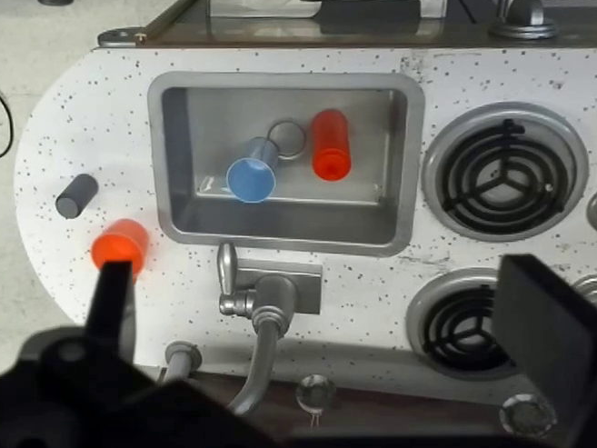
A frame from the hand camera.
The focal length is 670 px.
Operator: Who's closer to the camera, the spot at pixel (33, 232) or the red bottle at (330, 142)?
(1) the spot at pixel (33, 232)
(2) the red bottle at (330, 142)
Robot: (2)
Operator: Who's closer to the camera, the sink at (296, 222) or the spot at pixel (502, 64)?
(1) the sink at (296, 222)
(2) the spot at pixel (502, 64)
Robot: (2)
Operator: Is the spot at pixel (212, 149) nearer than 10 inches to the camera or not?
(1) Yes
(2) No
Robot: (2)
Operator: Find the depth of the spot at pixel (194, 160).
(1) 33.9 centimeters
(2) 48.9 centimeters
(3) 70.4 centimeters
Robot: (3)
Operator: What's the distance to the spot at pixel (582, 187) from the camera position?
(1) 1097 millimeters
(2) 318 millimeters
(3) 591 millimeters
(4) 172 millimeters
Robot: (3)
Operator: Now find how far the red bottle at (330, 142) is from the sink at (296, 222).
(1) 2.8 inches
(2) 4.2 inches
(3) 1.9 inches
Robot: (2)
